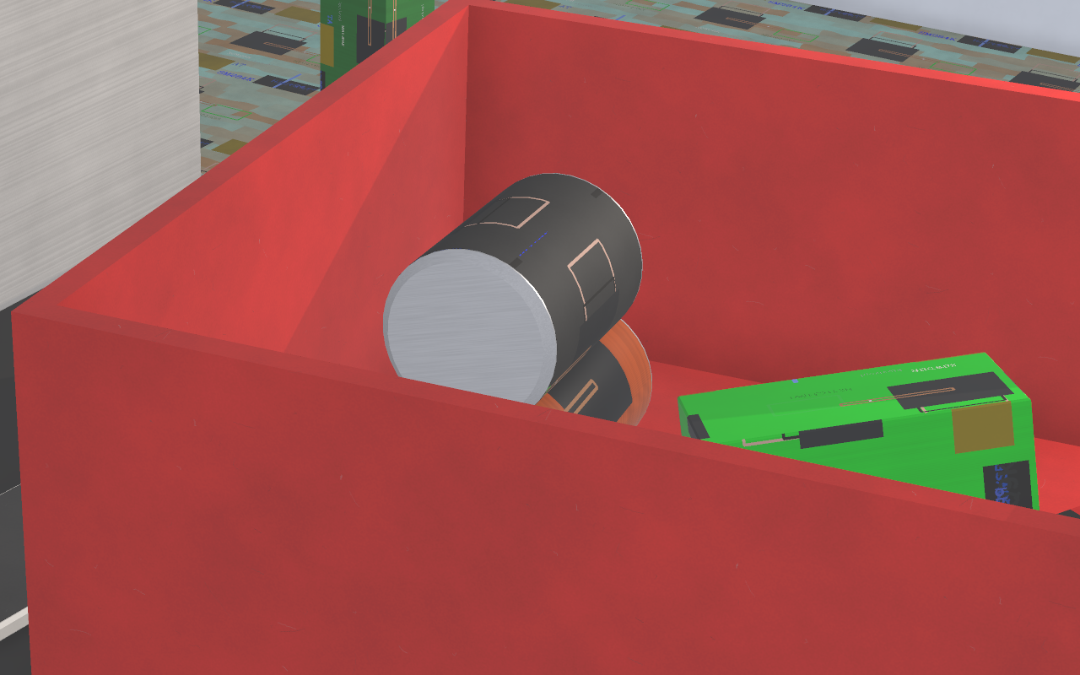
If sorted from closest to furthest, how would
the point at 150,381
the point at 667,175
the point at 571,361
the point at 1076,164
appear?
the point at 150,381
the point at 571,361
the point at 1076,164
the point at 667,175

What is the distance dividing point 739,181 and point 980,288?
123 mm

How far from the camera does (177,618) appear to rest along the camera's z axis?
932mm

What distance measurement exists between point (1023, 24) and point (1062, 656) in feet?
12.978

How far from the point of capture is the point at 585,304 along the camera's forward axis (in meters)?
1.032

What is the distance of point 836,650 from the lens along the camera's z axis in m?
0.835

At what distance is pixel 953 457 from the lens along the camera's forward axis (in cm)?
103.0

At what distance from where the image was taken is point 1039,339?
3.907ft

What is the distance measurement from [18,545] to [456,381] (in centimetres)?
20.4

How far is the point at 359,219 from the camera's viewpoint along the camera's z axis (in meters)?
1.154

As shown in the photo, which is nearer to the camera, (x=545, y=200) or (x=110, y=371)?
(x=110, y=371)

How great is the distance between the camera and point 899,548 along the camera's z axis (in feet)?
2.664

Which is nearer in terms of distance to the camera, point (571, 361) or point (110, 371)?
point (110, 371)

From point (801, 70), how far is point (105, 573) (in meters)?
0.424

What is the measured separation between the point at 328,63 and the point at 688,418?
0.386 m

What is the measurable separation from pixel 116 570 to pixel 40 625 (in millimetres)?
46

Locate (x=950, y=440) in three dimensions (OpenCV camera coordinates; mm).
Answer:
(163, 41, 1028)

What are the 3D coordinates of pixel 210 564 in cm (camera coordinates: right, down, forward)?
(-11.7, 8.0, 91.6)

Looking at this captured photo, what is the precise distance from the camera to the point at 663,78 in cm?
120.8

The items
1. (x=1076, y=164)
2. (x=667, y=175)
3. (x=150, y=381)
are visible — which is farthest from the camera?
(x=667, y=175)

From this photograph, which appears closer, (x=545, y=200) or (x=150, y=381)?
(x=150, y=381)

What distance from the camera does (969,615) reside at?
0.812 m

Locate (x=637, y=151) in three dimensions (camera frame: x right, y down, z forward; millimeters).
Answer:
(46, -88, 1228)
